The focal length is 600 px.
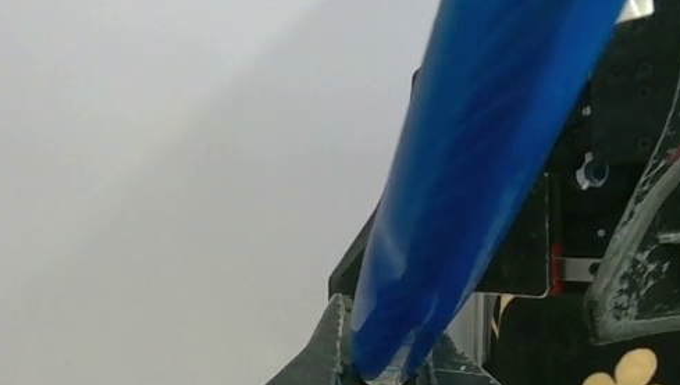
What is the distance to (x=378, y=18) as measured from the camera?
2.925ft

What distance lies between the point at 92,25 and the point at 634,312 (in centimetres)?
63.7

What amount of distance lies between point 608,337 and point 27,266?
0.60m

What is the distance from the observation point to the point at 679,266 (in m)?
0.16

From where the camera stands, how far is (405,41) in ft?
3.04

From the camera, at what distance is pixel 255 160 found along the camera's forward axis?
2.518ft

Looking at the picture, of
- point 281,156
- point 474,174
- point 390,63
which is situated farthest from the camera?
point 390,63

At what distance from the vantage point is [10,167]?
1.977 feet

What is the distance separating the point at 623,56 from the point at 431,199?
177mm

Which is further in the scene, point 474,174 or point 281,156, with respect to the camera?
point 281,156

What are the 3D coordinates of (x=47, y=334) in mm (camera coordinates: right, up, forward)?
(-294, -144, 620)

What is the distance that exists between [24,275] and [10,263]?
18mm

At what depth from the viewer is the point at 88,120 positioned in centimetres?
64.7

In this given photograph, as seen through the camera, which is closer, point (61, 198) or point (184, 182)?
point (61, 198)

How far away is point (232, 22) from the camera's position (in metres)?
0.75

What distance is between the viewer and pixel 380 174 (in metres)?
0.90

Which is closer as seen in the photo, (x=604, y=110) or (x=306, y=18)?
(x=604, y=110)

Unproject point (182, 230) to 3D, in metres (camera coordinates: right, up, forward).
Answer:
(-0.180, -0.044, 0.709)

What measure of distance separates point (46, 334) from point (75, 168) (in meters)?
0.17

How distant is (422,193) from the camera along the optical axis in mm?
66

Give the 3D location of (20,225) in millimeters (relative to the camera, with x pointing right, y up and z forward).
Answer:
(-310, -34, 607)

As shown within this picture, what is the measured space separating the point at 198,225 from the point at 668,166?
2.031 feet

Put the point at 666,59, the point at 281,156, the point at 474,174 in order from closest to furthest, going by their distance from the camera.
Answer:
1. the point at 474,174
2. the point at 666,59
3. the point at 281,156
